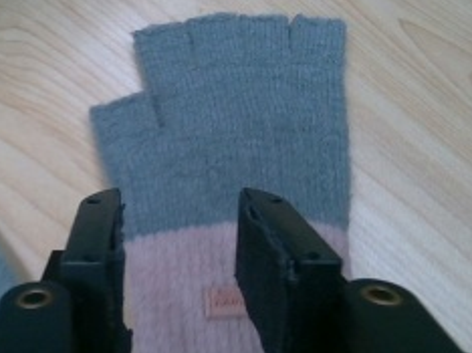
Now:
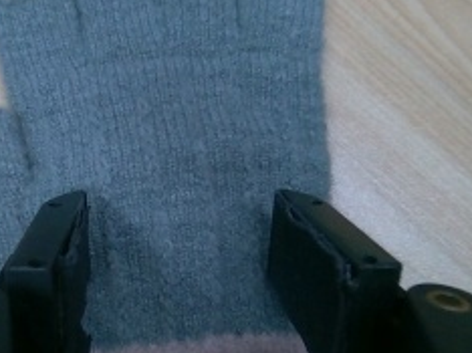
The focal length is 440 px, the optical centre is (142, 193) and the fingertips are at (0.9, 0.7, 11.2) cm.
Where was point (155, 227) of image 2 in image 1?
[239, 157]
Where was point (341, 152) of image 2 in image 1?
[356, 128]
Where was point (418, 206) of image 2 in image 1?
[408, 163]
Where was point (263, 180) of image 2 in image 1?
[305, 137]
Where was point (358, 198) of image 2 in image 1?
[367, 155]
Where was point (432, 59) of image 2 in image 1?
[419, 74]
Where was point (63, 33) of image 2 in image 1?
[182, 51]
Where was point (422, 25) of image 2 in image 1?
[412, 53]
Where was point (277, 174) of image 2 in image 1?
[313, 134]
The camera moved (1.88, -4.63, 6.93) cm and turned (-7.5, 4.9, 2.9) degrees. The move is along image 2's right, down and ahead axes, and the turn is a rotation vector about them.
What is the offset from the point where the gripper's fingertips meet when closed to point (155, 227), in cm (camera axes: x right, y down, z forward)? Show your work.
In image 1: (239, 157)
Lens distortion: small
With the camera's turn undone = (239, 157) rotated by (7.5, -4.9, -2.9) degrees = (198, 95)
Shift in y = 95 - 227 = -132 px
Pixels from centre = 95 - 193 = -98 px
Depth = (focal length * move down - pixels from centre * move ahead) / shift = (440 * (-4.63) - (-98) * 6.93) / (-132) = (-2037.2 - (-679.14)) / (-132) = -1358.06 / (-132) = 10.3 cm
Right of the camera = (x - centre x) * depth / focal length = (155 - 142) * 10.3 / 440 = 0.3 cm
Down from the camera = (y - centre y) * depth / focal length = (227 - 193) * 10.3 / 440 = 0.8 cm
Offset = (right, down, depth) - fingertips = (0.3, 0.8, 10.3) - (0.9, 0.7, 11.2) = (-0.6, 0.1, -0.9) cm
Is that point where the fingertips would close? yes
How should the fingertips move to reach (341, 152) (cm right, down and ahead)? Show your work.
In image 1: (356, 128)
Lens distortion: small
With the camera's turn undone = (356, 128) rotated by (7.5, -4.9, -2.9) degrees = (312, 61)
Shift in y = 61 - 152 = -91 px
Pixels from centre = 61 - 193 = -132 px
Depth = (focal length * move down - pixels from centre * move ahead) / shift = (440 * (-4.63) - (-132) * 6.93) / (-91) = (-2037.2 - (-914.76)) / (-91) = -1122.44 / (-91) = 12.3 cm
Right of the camera = (x - centre x) * depth / focal length = (341 - 142) * 12.3 / 440 = 5.6 cm
Down from the camera = (y - centre y) * depth / focal length = (152 - 193) * 12.3 / 440 = -1.1 cm
Offset = (right, down, depth) - fingertips = (5.6, -1.1, 12.3) - (0.9, 0.7, 11.2) = (4.7, -1.8, 1.1) cm
Is that point where the fingertips would close? no
